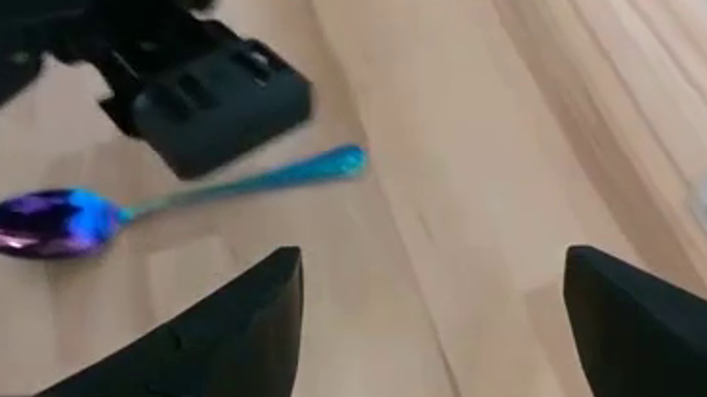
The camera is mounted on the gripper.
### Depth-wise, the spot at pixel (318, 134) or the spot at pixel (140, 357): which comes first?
The spot at pixel (140, 357) is the nearer one.

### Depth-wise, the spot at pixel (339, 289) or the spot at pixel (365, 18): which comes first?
The spot at pixel (339, 289) is the nearer one.

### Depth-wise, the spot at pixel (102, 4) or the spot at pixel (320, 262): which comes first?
The spot at pixel (102, 4) is the nearer one.

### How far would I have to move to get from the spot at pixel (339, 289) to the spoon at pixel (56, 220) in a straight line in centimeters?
It comes to 14.9 centimeters.

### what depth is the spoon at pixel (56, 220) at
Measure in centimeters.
32.6 centimeters.

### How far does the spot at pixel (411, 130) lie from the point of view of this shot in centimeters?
36.2 centimeters or so.

